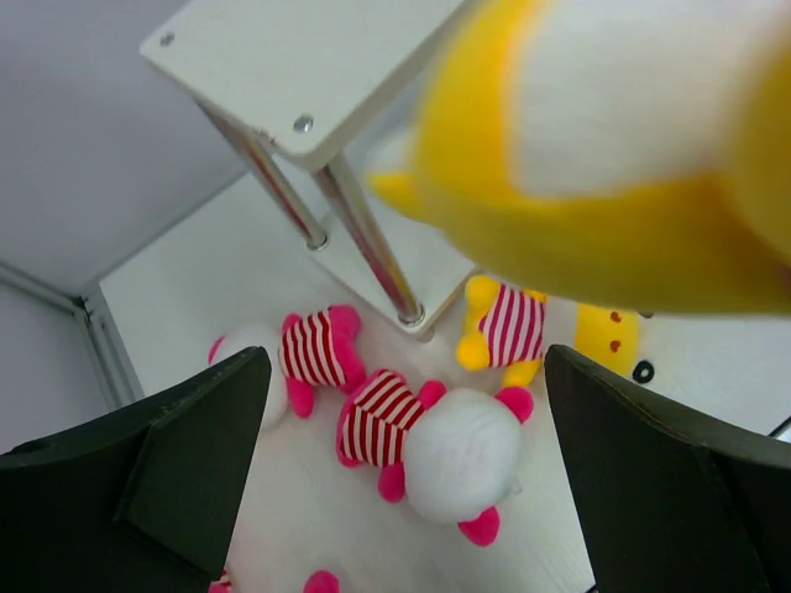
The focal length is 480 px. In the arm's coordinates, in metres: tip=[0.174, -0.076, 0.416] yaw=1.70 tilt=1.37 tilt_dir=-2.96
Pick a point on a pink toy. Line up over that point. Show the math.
Pink toy: pixel (443, 447)
Going straight down, the gripper lands at: (501, 488)
Gap right in the picture ≈ -0.047 m
Gap up in the picture ≈ 0.033 m
Picture right, in the arm's axes = (cos(yaw), sin(yaw)) = (cos(1.70), sin(1.70)) = (-0.129, 0.992)
Picture up, in the arm's axes = (-sin(yaw), cos(yaw)) = (-0.992, -0.129)
Move = gap right × picture right + gap up × picture up = -0.047 × (-0.129, 0.992) + 0.033 × (-0.992, -0.129) = (-0.027, -0.051) m
New position = tip + move = (0.174, -0.076) + (-0.027, -0.051) = (0.147, -0.127) m
Length of the move = √((-0.027)² + (-0.051)²) = 0.058 m
Lined up to begin with (within 0.02 m)? 0.058 ≥ 0.02, so no
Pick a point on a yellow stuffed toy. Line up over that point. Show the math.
Yellow stuffed toy: pixel (586, 151)
Going straight down, the gripper lands at: (501, 488)
Gap right in the picture ≈ 0.050 m
Gap up in the picture ≈ 0.004 m
Picture right, in the arm's axes = (cos(yaw), sin(yaw)) = (cos(1.70), sin(1.70)) = (-0.129, 0.992)
Picture up, in the arm's axes = (-sin(yaw), cos(yaw)) = (-0.992, -0.129)
Move = gap right × picture right + gap up × picture up = 0.050 × (-0.129, 0.992) + 0.004 × (-0.992, -0.129) = (-0.010, 0.049) m
New position = tip + move = (0.174, -0.076) + (-0.010, 0.049) = (0.164, -0.027) m
Length of the move = √((-0.010)² + 0.049²) = 0.050 m
Lined up to begin with (within 0.02 m)? 0.050 ≥ 0.02, so no
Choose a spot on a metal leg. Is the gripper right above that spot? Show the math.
Metal leg: pixel (336, 179)
Going straight down, the gripper lands at: (501, 488)
Gap right in the picture ≈ -0.066 m
Gap up in the picture ≈ 0.156 m
Picture right, in the arm's axes = (cos(yaw), sin(yaw)) = (cos(1.70), sin(1.70)) = (-0.129, 0.992)
Picture up, in the arm's axes = (-sin(yaw), cos(yaw)) = (-0.992, -0.129)
Move = gap right × picture right + gap up × picture up = -0.066 × (-0.129, 0.992) + 0.156 × (-0.992, -0.129) = (-0.146, -0.086) m
New position = tip + move = (0.174, -0.076) + (-0.146, -0.086) = (0.028, -0.162) m
Length of the move = √((-0.146)² + (-0.086)²) = 0.169 m
Lined up (within 0.02 m)? 0.169 ≥ 0.02, so no
